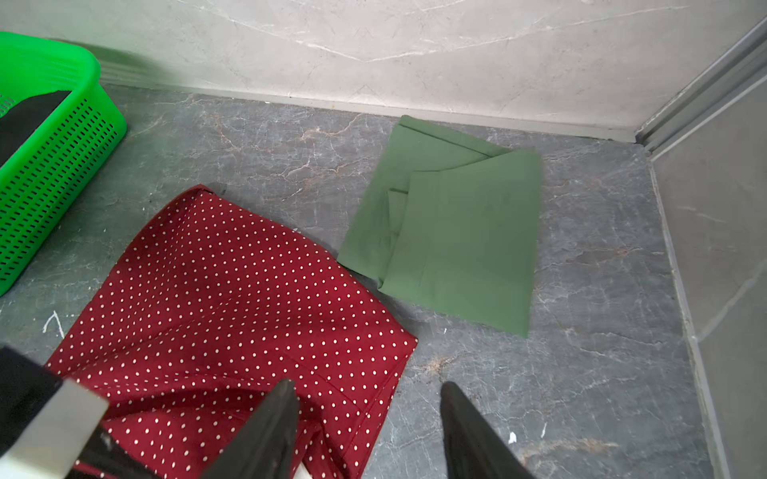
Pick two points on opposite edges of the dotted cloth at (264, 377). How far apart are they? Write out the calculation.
Physical size ~ 37.8 cm
Edge pixels: (111, 271), (370, 452)
Size in pixels = sqrt((370 - 111)**2 + (452 - 271)**2) = 316 px
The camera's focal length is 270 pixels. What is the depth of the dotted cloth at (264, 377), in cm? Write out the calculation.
Distance = focal length * physical size / size in pixels = 270 * 37.8 / 316 = 32.3 cm
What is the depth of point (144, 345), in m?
0.305
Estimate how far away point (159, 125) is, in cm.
44.8
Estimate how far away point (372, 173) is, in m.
0.396
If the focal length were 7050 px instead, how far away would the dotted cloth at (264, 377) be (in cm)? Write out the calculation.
Distance = focal length * physical size / size in pixels = 7050 * 37.8 / 316 = 843.3 cm
